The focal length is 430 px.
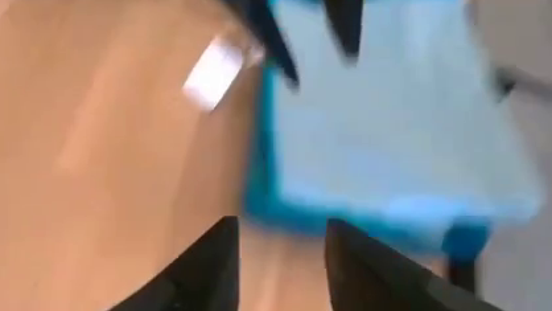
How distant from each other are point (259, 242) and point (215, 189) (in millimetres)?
55

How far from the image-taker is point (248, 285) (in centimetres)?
32.0

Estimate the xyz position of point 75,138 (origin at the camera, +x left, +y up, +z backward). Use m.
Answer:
(0.160, 0.014, -0.334)

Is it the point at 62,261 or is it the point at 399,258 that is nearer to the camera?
the point at 399,258

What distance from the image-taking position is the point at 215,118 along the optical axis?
38.0 cm

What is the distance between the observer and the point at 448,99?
0.33 metres

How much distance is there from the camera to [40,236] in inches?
11.48

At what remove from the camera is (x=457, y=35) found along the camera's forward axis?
362mm

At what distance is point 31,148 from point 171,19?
18.3 centimetres

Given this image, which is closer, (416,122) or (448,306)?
(448,306)

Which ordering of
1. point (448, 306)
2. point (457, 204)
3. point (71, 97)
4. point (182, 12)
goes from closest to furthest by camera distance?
1. point (448, 306)
2. point (457, 204)
3. point (71, 97)
4. point (182, 12)

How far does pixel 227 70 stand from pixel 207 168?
10.4cm

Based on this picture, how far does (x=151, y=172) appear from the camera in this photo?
1.111 feet

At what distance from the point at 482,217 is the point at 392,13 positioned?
0.606 feet

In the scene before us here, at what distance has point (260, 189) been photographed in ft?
0.97

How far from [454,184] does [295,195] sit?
0.11 meters

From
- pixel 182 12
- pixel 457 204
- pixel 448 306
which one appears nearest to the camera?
pixel 448 306

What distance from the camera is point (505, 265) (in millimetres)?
1480

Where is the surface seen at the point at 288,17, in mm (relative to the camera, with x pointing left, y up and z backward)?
(-9, 113, -363)

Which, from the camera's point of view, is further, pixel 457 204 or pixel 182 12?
pixel 182 12

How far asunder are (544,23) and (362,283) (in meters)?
2.55

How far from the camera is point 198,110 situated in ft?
1.24

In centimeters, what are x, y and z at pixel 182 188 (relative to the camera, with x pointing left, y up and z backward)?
(7.5, -2.7, -34.1)
